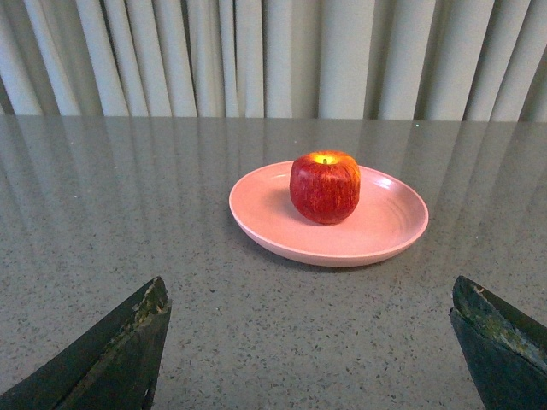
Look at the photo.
Want the plate near (390, 217) farther from the image centre? Push it from which side, left or right?
a. right
b. left
b.
If the camera wanted to lean toward the plate near (390, 217), which way would it lean, right or left?
a. left
b. right
b.
